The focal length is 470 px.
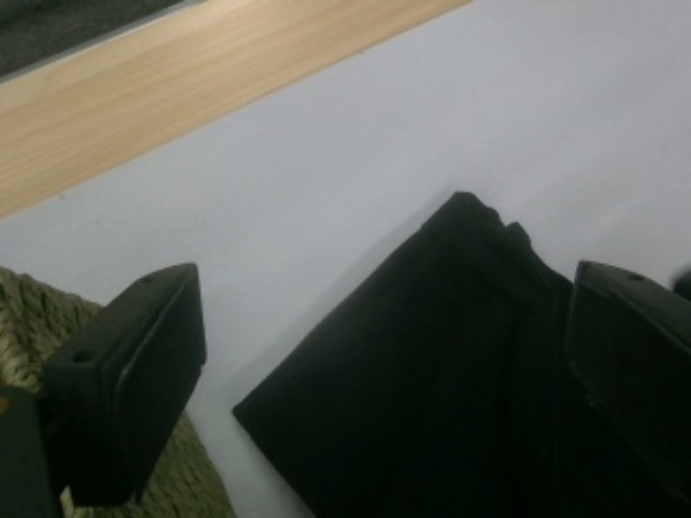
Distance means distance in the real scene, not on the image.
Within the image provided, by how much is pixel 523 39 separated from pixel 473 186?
12.1cm

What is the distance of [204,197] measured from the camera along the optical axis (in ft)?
0.871

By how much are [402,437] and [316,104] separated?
19.9 cm

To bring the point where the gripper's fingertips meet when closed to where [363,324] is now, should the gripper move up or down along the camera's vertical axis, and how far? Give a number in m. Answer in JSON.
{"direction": "down", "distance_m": 0.028}

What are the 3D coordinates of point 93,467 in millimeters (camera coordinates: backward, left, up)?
(-66, 36, -30)

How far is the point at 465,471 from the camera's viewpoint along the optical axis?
235mm

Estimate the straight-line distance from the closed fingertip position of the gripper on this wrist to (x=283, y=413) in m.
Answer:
0.143

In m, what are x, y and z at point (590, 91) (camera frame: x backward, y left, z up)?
(-0.315, -0.165, 0.113)

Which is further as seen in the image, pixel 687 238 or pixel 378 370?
pixel 687 238

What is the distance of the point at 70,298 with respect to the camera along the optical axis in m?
0.169

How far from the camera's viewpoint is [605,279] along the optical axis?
0.286 feet

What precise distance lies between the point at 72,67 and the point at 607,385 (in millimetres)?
350

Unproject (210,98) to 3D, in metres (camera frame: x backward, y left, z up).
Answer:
(-0.308, 0.089, 0.107)

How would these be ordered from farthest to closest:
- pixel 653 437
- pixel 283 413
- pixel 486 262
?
pixel 486 262 → pixel 283 413 → pixel 653 437

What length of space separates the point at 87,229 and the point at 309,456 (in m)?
0.169

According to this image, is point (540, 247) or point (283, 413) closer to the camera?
point (283, 413)

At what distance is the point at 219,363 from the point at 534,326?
0.170m

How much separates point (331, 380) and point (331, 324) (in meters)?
0.029

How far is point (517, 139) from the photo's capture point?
298 millimetres

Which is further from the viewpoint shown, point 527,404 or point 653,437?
point 527,404

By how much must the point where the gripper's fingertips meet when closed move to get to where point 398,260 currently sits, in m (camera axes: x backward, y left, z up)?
(-0.149, -0.021, 0.007)

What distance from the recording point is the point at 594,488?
0.234 m

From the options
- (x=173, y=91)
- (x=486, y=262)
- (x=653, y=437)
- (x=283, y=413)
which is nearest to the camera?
(x=653, y=437)

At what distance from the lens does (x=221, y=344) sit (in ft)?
0.800

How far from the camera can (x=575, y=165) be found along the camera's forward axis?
0.297 metres

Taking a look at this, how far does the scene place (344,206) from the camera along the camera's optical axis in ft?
0.895

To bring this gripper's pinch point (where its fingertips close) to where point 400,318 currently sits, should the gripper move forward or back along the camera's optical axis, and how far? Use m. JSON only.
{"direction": "forward", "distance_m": 0.140}
